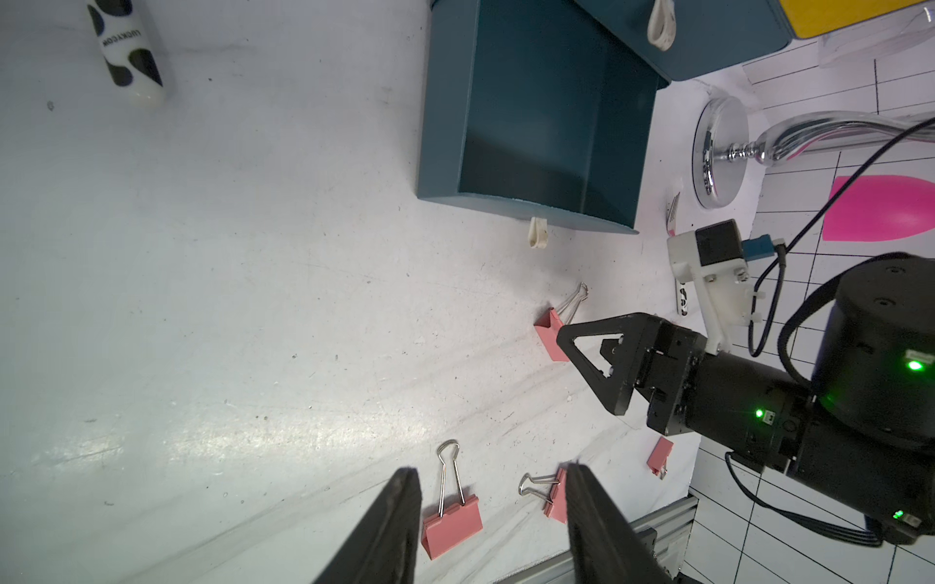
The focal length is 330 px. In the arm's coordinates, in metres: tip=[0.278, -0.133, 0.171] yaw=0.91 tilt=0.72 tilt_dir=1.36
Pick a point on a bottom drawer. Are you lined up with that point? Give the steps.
Bottom drawer: pixel (546, 126)
Spot straight below the gripper: (336, 341)
Error right in the picture ≈ 0.181 m
Error up in the picture ≈ 0.151 m
Picture right, in the arm's axes = (cos(yaw), sin(yaw)) = (cos(0.91), sin(0.91)) = (0.614, 0.790)
Picture up, in the arm's axes = (-sin(yaw), cos(yaw)) = (-0.790, 0.614)
Move = error right · picture right + error up · picture up = 0.181 · (0.614, 0.790) + 0.151 · (-0.790, 0.614) = (-0.008, 0.236) m
Goal = tip + move = (0.278, -0.133) + (-0.008, 0.236) = (0.270, 0.103) m
Distance to move = √((-0.008)² + 0.236²) = 0.236 m
Lined up (within 0.02 m)? 0.236 ≥ 0.02, so no
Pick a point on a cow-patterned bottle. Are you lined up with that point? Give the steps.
Cow-patterned bottle: pixel (131, 50)
Spot straight below the gripper: (336, 341)
Error right in the picture ≈ -0.074 m
Error up in the picture ≈ 0.135 m
Picture right, in the arm's axes = (cos(yaw), sin(yaw)) = (cos(0.91), sin(0.91)) = (0.614, 0.790)
Picture up, in the arm's axes = (-sin(yaw), cos(yaw)) = (-0.790, 0.614)
Move = error right · picture right + error up · picture up = -0.074 · (0.614, 0.790) + 0.135 · (-0.790, 0.614) = (-0.152, 0.024) m
Goal = tip + move = (0.278, -0.133) + (-0.152, 0.024) = (0.126, -0.109) m
Distance to move = √((-0.152)² + 0.024²) = 0.154 m
Lined up (within 0.02 m)? 0.154 ≥ 0.02, so no
